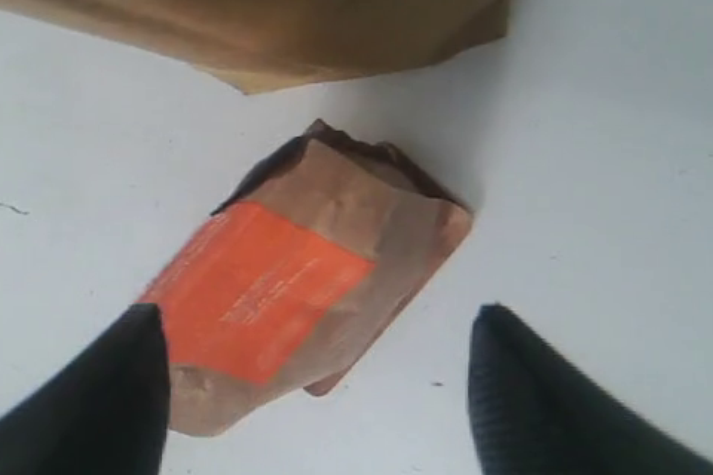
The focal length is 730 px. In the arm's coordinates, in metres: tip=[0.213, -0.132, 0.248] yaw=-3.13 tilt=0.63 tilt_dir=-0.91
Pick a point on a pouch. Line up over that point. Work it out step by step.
Pouch: at (312, 276)
Spot straight below the gripper: (524, 292)
Gap right in the picture ≈ -0.058 m
Gap up in the picture ≈ 0.010 m
Picture right, in the arm's axes = (cos(yaw), sin(yaw)) = (cos(-3.13), sin(-3.13)) = (-1.000, -0.012)
Picture up, in the arm's axes = (-sin(yaw), cos(yaw)) = (0.012, -1.000)
Move = gap right × picture right + gap up × picture up = -0.058 × (-1.000, -0.012) + 0.010 × (0.012, -1.000) = (0.058, -0.009) m
Goal = tip + move = (0.213, -0.132) + (0.058, -0.009) = (0.271, -0.141) m
Length of the move = √(0.058² + (-0.009)²) = 0.059 m
Lined up to begin with (within 0.02 m)? 0.059 ≥ 0.02, so no
